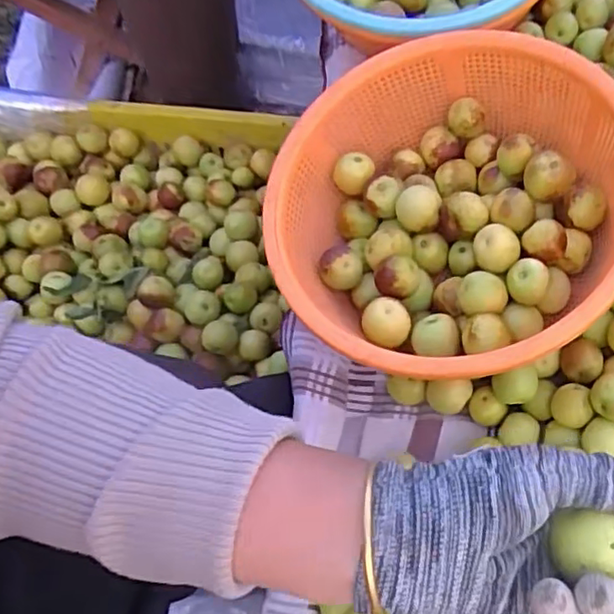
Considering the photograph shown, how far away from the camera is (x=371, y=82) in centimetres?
49.3

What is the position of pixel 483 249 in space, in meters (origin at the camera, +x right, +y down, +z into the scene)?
(0.127, -0.040, 0.424)

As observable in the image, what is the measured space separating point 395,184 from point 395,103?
0.08 metres

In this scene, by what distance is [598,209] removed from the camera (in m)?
0.43

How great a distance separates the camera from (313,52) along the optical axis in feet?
2.89

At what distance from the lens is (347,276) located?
471 mm

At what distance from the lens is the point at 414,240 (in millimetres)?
476

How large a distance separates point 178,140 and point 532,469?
706 millimetres

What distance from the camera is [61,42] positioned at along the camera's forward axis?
131.6 centimetres

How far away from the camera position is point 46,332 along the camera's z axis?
320 mm

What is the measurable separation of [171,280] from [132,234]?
0.08 metres

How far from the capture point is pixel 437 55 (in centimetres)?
48.2

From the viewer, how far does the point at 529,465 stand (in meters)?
0.22

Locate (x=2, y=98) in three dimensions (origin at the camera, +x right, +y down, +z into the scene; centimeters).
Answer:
(-34.4, -24.6, 87.0)

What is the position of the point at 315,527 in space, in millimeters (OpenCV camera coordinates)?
(6, 83, 233)
